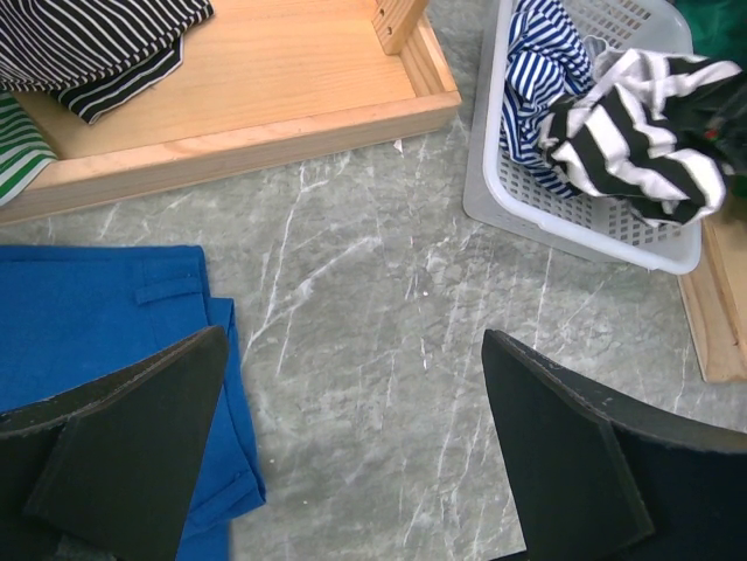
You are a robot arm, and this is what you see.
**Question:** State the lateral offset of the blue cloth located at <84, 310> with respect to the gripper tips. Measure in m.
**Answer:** Approximately 0.200 meters to the left.

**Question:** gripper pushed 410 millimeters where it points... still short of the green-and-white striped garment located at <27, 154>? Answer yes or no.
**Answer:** no

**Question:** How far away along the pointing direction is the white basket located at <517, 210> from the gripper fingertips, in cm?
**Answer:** 21.6 centimeters forward.

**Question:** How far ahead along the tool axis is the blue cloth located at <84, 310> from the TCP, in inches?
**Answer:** Around 4.2 inches to go.

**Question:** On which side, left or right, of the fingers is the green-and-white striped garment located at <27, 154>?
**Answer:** left

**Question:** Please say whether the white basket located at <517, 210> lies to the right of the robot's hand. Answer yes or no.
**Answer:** yes

